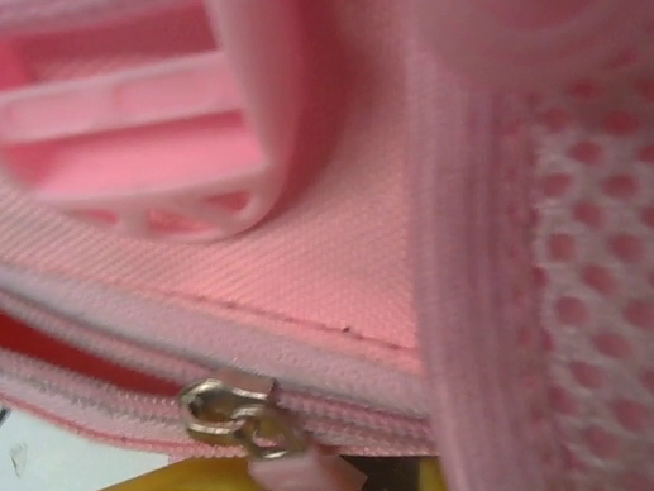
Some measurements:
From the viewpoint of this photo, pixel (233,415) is 6.2 cm away.
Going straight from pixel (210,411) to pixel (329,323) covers 2.1 cm.
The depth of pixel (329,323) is 5.7 cm.
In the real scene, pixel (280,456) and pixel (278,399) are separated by 1.0 cm, point to point.
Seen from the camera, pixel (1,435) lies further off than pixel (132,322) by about 6.9 cm.
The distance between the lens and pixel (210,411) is 6.3 cm.
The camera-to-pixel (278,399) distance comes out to 6.0 cm.
